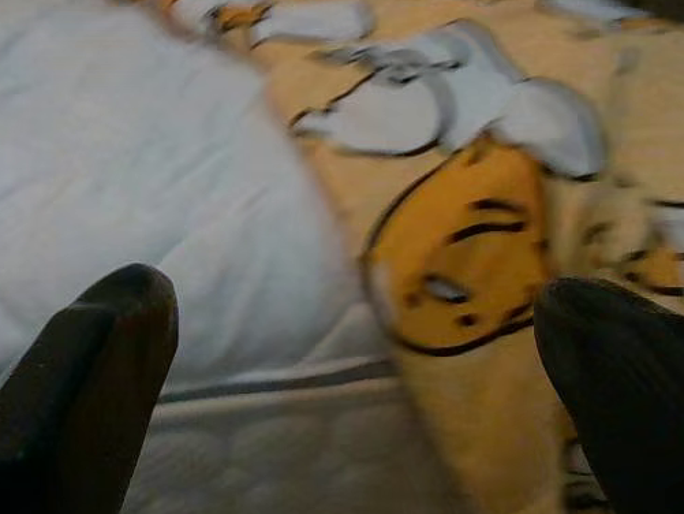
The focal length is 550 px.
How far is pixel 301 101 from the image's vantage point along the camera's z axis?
0.440 metres

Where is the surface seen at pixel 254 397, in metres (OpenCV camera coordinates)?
(-0.056, 0.090, 0.350)

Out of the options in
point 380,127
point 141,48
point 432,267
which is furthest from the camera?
point 141,48

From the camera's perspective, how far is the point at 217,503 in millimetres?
388

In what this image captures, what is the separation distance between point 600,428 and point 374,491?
380 millimetres

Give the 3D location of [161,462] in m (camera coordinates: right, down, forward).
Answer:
(-0.117, 0.133, 0.351)

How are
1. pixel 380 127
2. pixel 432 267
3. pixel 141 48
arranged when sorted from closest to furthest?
pixel 432 267 < pixel 380 127 < pixel 141 48

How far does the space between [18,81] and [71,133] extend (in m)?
0.119

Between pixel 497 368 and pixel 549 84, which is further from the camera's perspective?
pixel 549 84

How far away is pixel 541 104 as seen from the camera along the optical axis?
39.8 cm

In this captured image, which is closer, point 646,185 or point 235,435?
point 235,435

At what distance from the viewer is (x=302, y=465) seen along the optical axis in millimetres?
393

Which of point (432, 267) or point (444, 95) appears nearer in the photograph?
point (432, 267)

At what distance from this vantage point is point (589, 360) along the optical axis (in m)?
0.086

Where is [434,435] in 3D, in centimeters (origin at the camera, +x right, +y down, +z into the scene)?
(5.8, 11.3, 35.4)

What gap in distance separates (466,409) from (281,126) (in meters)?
0.251

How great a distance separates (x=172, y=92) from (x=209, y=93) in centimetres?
3.2

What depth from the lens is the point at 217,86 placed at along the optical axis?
49.0cm

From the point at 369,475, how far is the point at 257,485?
86 mm

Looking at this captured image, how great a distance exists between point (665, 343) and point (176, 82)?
49.2 centimetres

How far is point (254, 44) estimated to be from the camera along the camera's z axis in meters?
0.537

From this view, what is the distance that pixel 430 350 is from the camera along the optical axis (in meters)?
0.334

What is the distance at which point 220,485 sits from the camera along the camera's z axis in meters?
0.379
